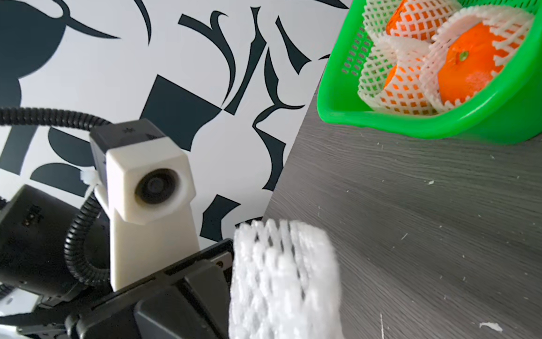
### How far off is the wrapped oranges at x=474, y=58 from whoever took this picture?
About 0.203 m

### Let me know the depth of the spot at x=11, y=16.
About 0.617 m

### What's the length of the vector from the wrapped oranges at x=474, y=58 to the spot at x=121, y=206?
About 0.229 m

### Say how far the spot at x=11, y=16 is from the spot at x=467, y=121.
About 0.737 m

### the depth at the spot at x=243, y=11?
About 0.697 m

